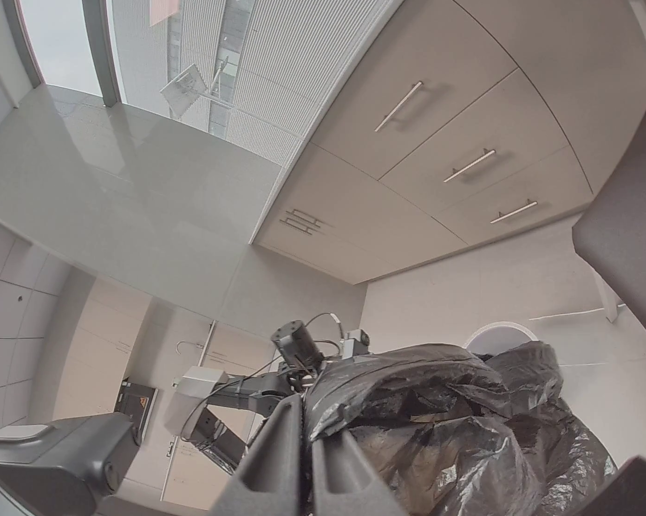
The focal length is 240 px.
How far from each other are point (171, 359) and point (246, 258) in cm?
213.5

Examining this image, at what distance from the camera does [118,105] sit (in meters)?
1.078

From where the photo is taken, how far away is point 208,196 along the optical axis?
122.3 centimetres

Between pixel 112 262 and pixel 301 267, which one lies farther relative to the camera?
pixel 301 267

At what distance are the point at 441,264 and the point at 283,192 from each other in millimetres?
769

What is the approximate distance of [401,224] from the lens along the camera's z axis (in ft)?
2.728

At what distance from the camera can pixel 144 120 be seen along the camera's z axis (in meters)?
1.146

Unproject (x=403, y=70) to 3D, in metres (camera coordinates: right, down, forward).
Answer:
(0.156, -0.351, 0.381)

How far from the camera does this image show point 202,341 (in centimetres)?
257.0

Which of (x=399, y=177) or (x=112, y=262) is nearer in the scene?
(x=399, y=177)

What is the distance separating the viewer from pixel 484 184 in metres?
0.567

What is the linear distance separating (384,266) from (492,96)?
0.867 meters

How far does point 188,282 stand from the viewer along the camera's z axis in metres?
1.060

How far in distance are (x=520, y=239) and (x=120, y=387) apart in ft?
11.174

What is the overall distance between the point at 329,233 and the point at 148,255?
87.8cm

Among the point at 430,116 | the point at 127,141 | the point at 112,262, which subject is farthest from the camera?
the point at 127,141

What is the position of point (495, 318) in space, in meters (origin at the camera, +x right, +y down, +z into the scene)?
(0.598, 0.196, 0.722)

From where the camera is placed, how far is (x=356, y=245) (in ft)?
3.415

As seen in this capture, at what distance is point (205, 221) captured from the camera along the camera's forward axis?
1.180m

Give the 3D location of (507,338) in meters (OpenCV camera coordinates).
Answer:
(0.469, 0.192, 0.505)

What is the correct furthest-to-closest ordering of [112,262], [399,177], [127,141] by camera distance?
[127,141], [112,262], [399,177]

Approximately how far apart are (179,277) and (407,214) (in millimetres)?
1038
